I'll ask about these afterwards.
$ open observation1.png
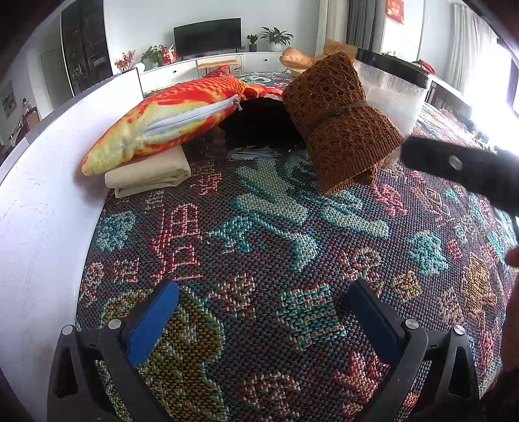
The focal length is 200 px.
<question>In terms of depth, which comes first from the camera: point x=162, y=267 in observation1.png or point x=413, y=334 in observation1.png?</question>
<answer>Point x=413, y=334 in observation1.png.</answer>
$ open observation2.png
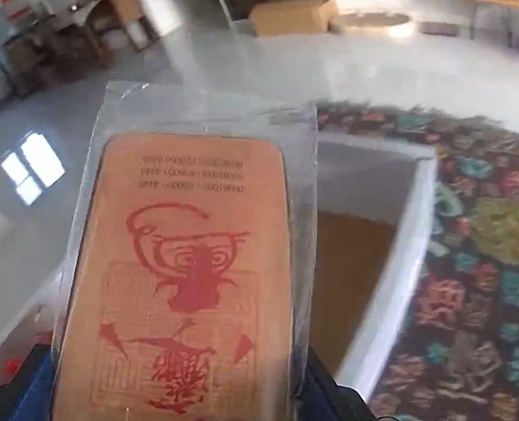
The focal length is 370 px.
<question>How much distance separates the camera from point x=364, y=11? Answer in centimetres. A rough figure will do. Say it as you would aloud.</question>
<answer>Two hundred forty-seven centimetres.</answer>
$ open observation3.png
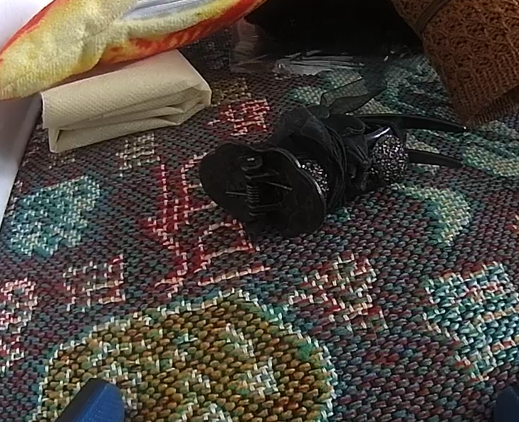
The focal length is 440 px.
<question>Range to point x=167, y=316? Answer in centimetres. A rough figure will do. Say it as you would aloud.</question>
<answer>Thirteen centimetres.</answer>
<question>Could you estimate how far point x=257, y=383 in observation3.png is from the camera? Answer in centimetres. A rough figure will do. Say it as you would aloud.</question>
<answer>Eleven centimetres.</answer>
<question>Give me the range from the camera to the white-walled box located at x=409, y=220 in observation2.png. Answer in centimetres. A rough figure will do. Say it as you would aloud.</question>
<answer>Twenty-eight centimetres.</answer>
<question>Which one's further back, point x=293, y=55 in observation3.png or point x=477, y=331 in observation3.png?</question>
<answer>Point x=293, y=55 in observation3.png.</answer>
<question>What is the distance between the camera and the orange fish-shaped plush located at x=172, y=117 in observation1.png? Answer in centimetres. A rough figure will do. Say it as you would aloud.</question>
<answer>Eleven centimetres.</answer>
